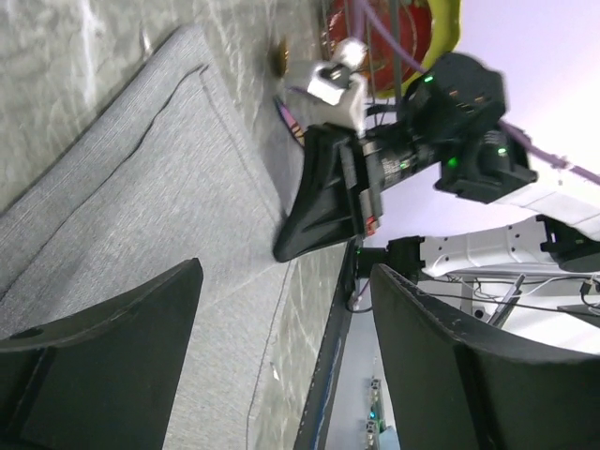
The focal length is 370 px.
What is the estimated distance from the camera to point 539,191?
37.8 centimetres

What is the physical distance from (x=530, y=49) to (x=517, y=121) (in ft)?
0.460

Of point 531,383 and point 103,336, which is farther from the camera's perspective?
point 103,336

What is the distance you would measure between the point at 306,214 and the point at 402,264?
388 millimetres

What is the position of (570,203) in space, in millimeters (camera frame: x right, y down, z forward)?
(298, -26, 398)

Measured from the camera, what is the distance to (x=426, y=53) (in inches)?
21.15

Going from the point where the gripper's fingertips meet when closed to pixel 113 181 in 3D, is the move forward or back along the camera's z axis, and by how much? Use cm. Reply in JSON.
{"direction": "forward", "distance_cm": 3.0}

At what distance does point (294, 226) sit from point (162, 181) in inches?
5.68

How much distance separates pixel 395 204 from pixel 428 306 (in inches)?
36.17

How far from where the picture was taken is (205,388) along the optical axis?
248mm

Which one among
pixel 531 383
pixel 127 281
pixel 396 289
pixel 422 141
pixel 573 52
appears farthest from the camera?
pixel 573 52

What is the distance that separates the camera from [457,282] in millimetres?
991

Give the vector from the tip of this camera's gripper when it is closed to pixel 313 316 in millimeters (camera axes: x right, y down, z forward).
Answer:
(26, 103, 347)

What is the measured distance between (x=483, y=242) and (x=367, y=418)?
0.622 meters

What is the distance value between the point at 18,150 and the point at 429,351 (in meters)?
0.157

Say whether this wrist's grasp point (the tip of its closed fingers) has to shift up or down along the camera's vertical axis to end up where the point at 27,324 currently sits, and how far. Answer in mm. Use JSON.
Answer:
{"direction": "down", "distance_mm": 20}

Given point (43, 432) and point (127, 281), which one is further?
point (127, 281)

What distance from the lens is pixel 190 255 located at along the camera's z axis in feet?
0.774

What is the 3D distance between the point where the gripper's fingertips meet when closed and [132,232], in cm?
9.2

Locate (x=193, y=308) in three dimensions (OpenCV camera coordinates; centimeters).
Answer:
(-4.1, 3.2, 14.2)

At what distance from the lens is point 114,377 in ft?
0.270

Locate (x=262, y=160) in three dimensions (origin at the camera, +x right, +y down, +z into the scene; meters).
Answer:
(-0.034, -0.063, 0.347)

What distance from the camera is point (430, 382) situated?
81 mm

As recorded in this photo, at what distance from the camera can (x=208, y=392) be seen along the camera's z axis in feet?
0.821

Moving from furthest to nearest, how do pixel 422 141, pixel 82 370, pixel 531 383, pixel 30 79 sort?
pixel 422 141 > pixel 30 79 > pixel 82 370 > pixel 531 383

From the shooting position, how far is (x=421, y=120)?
32.1cm
